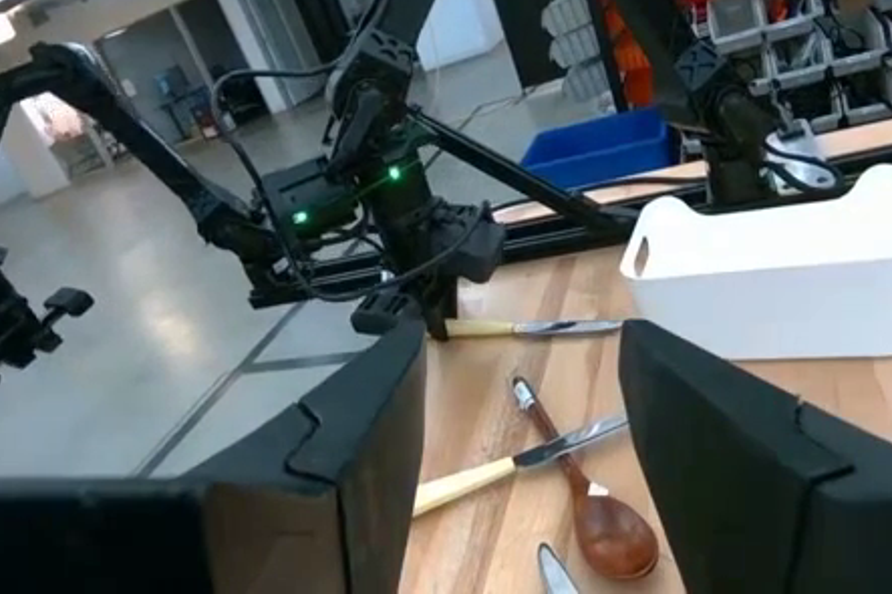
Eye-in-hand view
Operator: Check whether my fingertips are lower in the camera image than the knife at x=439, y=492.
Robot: No.
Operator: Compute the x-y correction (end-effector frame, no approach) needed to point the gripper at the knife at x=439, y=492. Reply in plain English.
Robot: Correction is 2.3 centimetres to the left and 26.8 centimetres down.
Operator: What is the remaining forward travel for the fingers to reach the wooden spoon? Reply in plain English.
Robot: Approximately 18.6 centimetres.
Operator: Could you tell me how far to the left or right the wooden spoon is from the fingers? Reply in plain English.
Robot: Around 7.6 centimetres to the right.
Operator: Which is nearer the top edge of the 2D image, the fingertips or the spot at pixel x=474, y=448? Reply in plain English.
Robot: The fingertips are nearer the top of the 2D image than the spot at pixel x=474, y=448.
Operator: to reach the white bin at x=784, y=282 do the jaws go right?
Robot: yes
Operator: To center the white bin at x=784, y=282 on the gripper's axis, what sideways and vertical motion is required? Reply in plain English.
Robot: The sideways and vertical offset from the gripper's axis to the white bin at x=784, y=282 is 20.2 centimetres to the right and 12.1 centimetres down.
